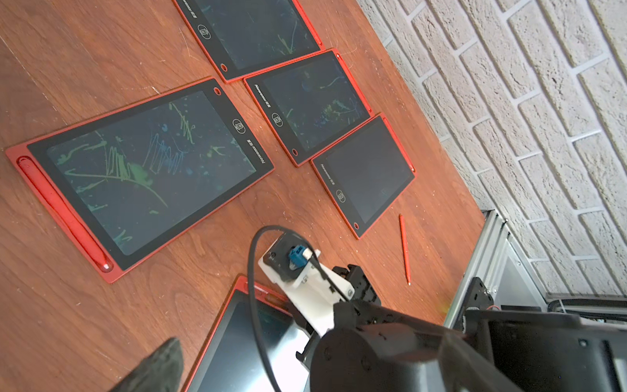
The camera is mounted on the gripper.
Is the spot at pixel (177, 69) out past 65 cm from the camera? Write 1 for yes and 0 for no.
0
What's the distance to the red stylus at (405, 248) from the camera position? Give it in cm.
The camera is 45.7 cm from the red stylus at (405, 248).
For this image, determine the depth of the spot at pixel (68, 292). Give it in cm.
Approximately 23.3 cm.
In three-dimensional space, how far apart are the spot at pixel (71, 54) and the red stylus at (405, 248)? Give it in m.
It comes to 0.508 m.
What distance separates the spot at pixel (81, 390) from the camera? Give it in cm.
Estimated at 22.3 cm.
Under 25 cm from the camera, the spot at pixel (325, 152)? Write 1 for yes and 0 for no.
0
